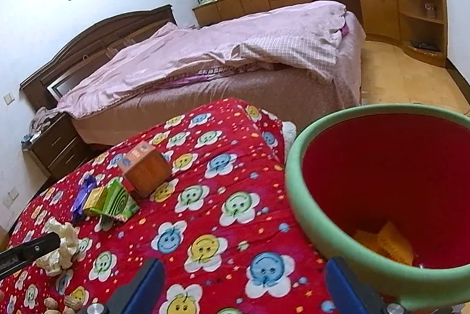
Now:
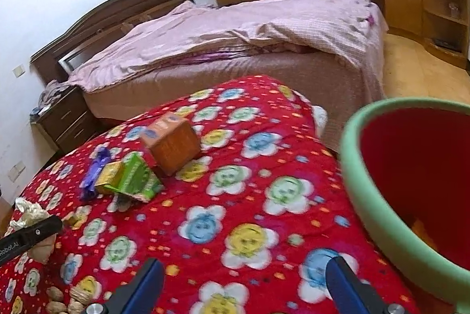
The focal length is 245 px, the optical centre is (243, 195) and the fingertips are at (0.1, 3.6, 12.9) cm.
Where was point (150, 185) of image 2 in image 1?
[128, 206]
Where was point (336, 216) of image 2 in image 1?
[280, 223]
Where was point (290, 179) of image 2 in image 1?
[242, 194]
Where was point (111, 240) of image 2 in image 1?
[97, 255]
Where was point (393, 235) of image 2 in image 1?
[325, 237]
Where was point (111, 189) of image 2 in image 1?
[96, 212]
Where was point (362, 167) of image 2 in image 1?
[300, 180]
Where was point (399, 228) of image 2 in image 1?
[331, 231]
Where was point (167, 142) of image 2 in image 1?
[139, 169]
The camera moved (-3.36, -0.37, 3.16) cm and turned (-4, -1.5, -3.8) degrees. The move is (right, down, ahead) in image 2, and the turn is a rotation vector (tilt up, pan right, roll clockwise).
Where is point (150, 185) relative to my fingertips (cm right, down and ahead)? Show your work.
Same point in image 1: (128, 206)
Lens distortion: too large to triangulate
Estimated depth ~ 24.2 cm
Right of the camera ~ -9.7 cm
Down from the camera ~ -1.0 cm
Offset = (right, down, depth) - fingertips = (-9.7, -1.0, 24.2) - (0.1, 3.6, 12.9) = (-9.8, -4.6, 11.3) cm
If I closed now, would that point be between the fingertips? no
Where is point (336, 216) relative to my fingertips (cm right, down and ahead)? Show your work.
Same point in image 1: (280, 223)
Lens distortion: too large to triangulate
Estimated depth ~ 16.7 cm
Right of the camera ~ 6.7 cm
Down from the camera ~ 1.5 cm
Offset = (right, down, depth) - fingertips = (6.7, 1.5, 16.7) - (0.1, 3.6, 12.9) = (6.6, -2.1, 3.8) cm
If I closed now, would that point be between the fingertips? no
